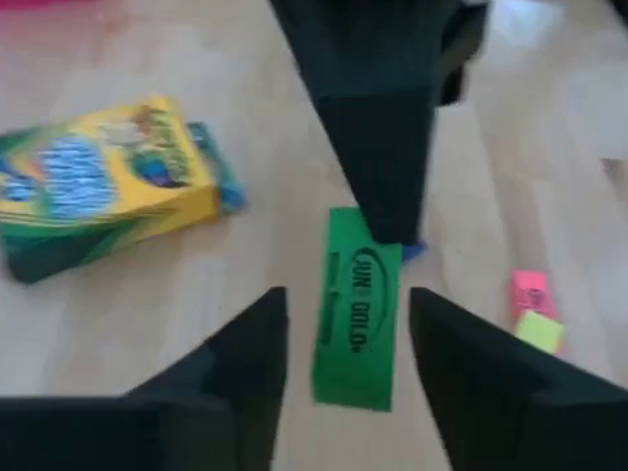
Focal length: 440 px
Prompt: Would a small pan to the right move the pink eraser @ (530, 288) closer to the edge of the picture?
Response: no

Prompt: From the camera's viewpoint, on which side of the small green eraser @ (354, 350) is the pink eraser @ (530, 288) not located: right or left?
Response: left

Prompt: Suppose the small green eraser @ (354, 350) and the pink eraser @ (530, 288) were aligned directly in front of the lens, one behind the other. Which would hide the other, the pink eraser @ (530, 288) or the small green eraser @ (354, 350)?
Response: the small green eraser

